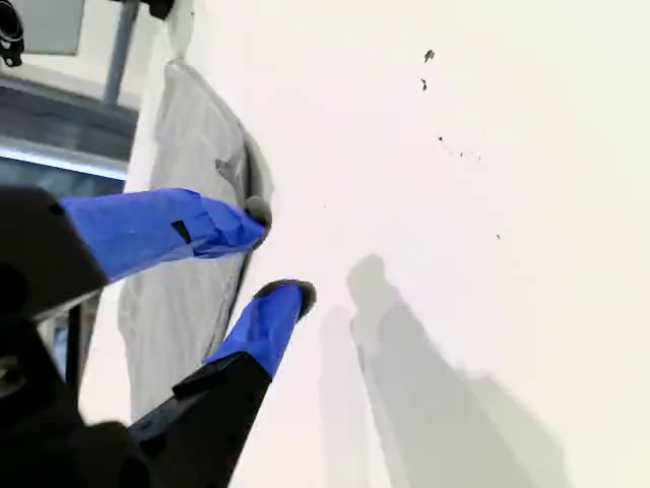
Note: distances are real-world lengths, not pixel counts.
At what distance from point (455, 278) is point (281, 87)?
15.7 centimetres

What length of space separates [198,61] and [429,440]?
365mm

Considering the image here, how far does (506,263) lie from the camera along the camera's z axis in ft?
0.392

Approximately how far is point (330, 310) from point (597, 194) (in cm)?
10.5

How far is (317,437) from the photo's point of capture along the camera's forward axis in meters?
0.178

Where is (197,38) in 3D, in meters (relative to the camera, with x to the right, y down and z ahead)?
(-0.115, -0.180, 0.406)

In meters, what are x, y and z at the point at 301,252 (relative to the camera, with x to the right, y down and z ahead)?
(-0.012, 0.004, 0.205)

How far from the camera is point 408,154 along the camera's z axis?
0.155 m

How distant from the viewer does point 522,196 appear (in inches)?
4.64

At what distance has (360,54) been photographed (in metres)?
0.186

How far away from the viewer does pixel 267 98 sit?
0.259 metres

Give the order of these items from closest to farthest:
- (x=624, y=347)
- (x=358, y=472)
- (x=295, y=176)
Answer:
(x=624, y=347)
(x=358, y=472)
(x=295, y=176)

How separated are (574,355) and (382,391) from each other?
0.065 metres

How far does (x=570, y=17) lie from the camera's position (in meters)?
0.113

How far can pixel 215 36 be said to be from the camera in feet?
1.187

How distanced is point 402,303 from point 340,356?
3.8 centimetres

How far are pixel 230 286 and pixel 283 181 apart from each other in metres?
0.072

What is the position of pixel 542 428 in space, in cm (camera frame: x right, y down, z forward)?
(5.0, 4.3, 10.7)

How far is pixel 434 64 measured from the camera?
0.493 ft

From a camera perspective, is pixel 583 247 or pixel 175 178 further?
pixel 175 178

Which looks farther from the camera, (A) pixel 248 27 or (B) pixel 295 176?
(A) pixel 248 27

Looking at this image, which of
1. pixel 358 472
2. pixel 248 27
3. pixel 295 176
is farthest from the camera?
pixel 248 27

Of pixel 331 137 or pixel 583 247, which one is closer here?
pixel 583 247
